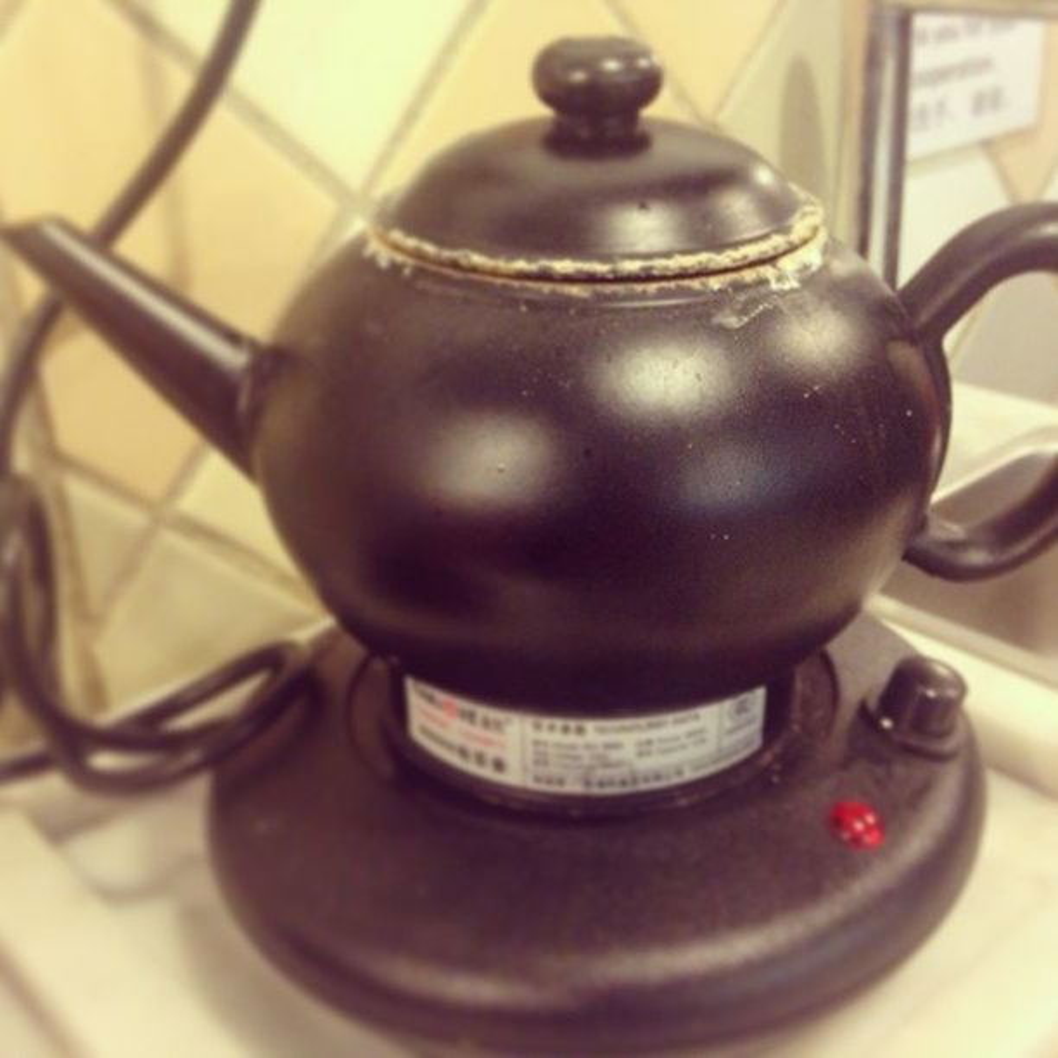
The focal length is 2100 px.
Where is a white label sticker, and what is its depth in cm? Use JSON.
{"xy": [585, 744], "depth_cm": 54.5}
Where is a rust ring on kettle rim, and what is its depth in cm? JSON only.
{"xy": [618, 268], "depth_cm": 50.5}
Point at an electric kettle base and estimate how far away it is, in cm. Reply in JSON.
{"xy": [595, 882], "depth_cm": 53.4}
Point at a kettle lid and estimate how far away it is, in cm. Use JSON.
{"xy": [597, 185], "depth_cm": 51.6}
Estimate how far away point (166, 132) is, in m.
0.628
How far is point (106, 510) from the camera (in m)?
0.683
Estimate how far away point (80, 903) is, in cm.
59.1
